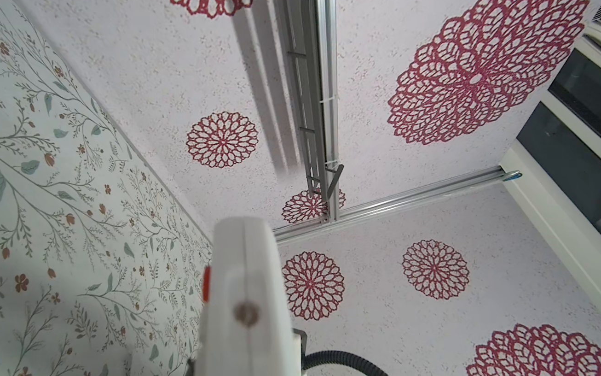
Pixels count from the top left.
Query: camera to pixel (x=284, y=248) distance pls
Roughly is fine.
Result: Approx. 107 centimetres.
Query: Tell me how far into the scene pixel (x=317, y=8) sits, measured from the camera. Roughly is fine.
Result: Approx. 50 centimetres.
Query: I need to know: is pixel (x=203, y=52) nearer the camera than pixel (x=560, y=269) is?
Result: Yes.
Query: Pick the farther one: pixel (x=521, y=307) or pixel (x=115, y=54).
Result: Pixel (x=521, y=307).
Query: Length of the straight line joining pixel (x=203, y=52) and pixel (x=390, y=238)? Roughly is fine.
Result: Approx. 79 centimetres.
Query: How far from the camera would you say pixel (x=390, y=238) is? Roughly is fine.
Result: Approx. 106 centimetres.
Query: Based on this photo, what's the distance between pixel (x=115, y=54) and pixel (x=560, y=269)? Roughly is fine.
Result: Approx. 118 centimetres.
